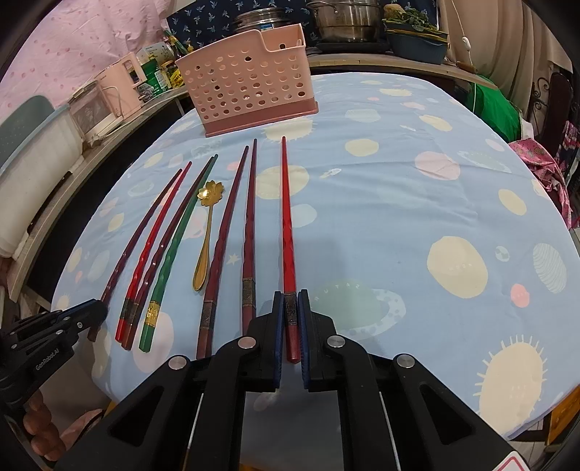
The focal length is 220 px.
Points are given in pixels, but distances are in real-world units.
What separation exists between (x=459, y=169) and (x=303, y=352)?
209 mm

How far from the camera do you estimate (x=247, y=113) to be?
281 millimetres

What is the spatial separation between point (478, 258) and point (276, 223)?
0.150m

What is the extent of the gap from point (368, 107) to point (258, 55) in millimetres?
169

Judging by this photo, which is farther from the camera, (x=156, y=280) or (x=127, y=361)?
(x=156, y=280)

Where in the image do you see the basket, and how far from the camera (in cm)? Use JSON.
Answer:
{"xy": [250, 94], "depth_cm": 25.8}

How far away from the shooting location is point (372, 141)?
0.685 ft

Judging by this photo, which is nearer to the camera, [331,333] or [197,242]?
[331,333]

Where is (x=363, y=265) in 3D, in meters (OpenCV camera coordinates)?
(0.043, 0.013, 0.132)

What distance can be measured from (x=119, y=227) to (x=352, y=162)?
28.6 cm

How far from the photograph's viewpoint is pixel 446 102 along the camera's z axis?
0.271 metres

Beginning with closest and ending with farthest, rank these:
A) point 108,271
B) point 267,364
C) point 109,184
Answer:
point 267,364 → point 108,271 → point 109,184

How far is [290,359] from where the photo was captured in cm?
10.5

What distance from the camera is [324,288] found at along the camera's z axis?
12.9 cm

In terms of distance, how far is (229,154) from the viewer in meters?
0.256

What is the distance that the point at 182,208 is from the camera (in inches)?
8.20

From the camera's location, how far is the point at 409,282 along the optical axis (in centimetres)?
11.7

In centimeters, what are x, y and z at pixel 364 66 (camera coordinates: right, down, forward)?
(20.7, -50.4, 46.6)
